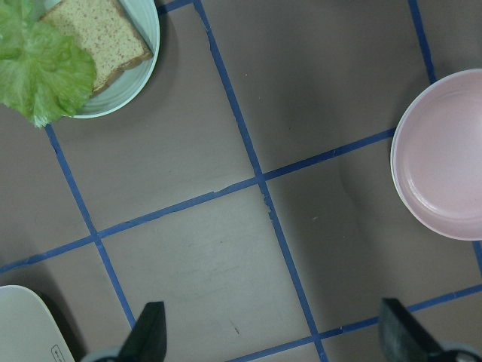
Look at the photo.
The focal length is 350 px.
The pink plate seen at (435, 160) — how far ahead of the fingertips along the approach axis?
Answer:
11.2 in
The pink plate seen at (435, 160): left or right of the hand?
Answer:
right
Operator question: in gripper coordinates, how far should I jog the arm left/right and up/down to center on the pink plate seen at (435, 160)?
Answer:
8.9 in right, 2.1 in up
